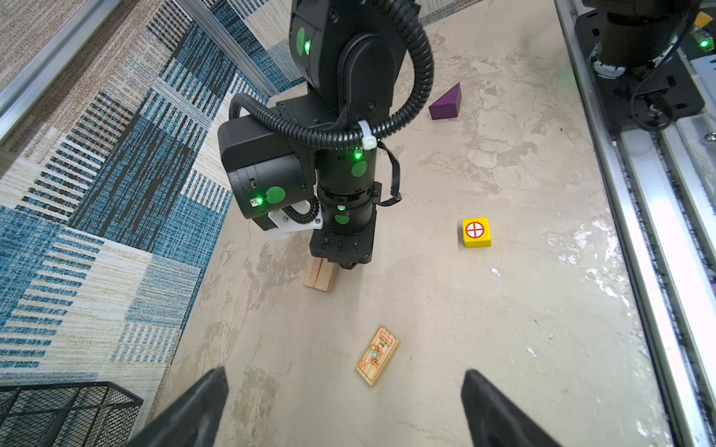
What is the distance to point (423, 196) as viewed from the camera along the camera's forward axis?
0.385 m

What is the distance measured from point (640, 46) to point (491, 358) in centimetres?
35.1

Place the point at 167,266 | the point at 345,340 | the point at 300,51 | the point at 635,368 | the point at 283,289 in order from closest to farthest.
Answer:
the point at 300,51
the point at 635,368
the point at 345,340
the point at 283,289
the point at 167,266

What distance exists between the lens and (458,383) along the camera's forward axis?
0.889ft

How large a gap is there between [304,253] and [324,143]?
317 mm

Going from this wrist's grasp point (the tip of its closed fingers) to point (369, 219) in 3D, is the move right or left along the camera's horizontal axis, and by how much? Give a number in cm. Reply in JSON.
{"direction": "right", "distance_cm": 2.8}

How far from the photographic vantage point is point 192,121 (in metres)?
0.642

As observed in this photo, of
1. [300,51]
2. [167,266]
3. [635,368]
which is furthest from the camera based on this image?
[167,266]

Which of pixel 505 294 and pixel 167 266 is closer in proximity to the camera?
pixel 505 294

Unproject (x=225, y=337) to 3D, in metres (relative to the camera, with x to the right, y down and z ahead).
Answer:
(-0.223, 0.217, 0.476)

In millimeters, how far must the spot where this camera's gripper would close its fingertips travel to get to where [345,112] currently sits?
130

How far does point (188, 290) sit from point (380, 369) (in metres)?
0.511

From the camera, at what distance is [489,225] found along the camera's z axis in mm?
320

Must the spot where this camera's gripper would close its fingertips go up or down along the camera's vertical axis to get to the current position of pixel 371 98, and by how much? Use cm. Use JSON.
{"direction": "up", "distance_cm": 11.9}

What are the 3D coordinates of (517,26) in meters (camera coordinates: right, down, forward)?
(0.295, -0.299, 0.424)

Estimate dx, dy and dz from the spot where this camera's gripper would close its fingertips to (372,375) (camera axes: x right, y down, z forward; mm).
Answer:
(36, 132, 211)

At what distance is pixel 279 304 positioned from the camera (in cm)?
44.3

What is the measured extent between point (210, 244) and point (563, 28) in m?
0.808

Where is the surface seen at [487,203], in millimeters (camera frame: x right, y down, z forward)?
(191, -15, 332)

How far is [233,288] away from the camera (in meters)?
0.520

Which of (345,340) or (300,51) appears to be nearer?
(300,51)

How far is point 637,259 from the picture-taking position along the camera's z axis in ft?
0.793

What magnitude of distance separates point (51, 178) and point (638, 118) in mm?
851

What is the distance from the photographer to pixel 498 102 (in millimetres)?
385

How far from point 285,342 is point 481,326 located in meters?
0.287

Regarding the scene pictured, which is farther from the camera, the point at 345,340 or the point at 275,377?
the point at 275,377

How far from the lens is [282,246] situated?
0.498 meters
